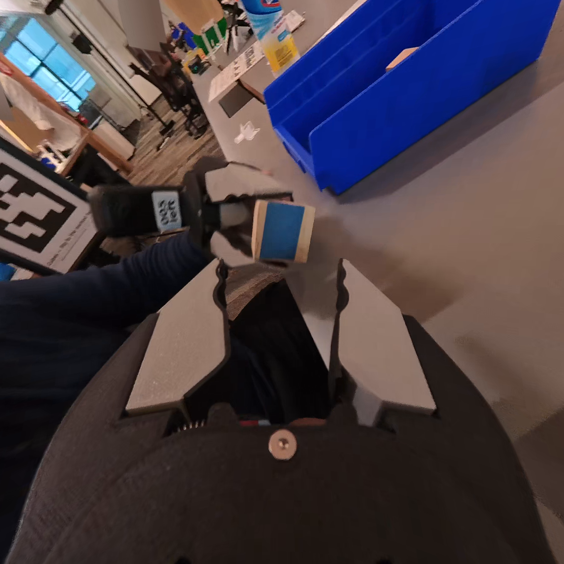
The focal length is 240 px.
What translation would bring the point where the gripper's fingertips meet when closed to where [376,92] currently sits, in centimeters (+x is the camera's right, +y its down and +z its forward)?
(9.5, -17.6, 8.4)

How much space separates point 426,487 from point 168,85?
4354 millimetres

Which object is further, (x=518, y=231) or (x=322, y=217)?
(x=322, y=217)

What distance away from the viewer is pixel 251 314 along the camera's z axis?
1.725 feet

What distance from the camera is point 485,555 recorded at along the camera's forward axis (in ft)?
0.122

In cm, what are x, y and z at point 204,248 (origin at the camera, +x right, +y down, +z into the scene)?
(-8.1, -3.5, 24.8)

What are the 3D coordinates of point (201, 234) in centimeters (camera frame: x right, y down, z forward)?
(-8.1, -4.8, 23.8)

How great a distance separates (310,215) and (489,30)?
279 millimetres

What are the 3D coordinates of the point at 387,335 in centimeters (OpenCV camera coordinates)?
(3.7, 1.8, 8.2)

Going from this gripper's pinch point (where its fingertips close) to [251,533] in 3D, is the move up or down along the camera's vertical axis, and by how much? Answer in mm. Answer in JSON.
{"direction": "down", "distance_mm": 56}

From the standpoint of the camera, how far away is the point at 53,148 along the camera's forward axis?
1.818 meters

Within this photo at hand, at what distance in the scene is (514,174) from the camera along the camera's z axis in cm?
22.5

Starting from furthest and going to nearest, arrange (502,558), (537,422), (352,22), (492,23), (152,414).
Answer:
(352,22) → (492,23) → (537,422) → (152,414) → (502,558)

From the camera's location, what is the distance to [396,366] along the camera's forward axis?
0.071 metres

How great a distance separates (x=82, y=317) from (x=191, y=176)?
0.985 feet

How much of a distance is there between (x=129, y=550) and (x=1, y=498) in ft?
1.045

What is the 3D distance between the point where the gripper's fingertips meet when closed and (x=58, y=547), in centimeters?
13.3

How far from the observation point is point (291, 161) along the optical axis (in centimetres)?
43.4

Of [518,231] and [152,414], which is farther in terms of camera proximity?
[518,231]

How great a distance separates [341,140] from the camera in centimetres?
26.5

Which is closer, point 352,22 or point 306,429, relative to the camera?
point 306,429

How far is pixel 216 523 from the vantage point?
0.040 meters

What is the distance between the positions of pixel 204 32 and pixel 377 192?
1.819 metres

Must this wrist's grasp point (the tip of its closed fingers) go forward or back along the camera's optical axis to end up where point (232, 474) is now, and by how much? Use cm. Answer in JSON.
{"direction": "back", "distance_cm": 10.7}

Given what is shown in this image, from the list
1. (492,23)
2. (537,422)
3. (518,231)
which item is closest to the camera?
(537,422)

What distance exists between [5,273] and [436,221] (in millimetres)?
1883

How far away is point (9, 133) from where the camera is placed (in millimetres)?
1625
